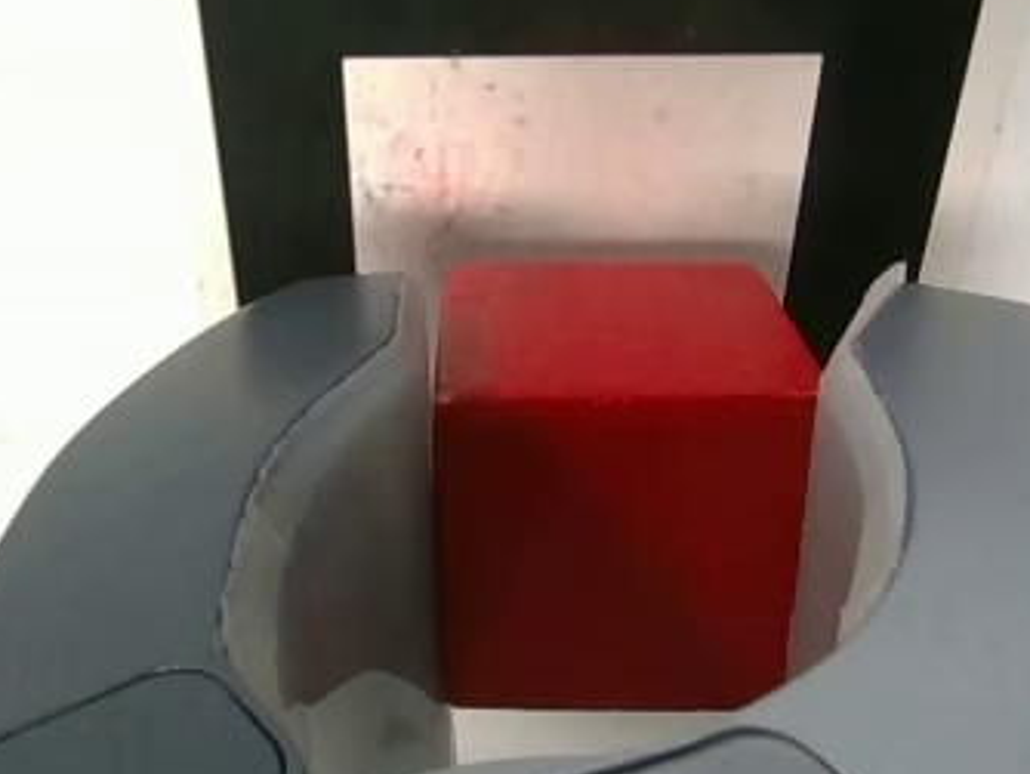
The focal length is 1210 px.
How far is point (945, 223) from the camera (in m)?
0.16
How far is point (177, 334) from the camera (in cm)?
18.2
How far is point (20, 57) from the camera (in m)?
0.16
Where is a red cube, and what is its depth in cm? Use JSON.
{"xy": [627, 402], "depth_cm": 11.6}
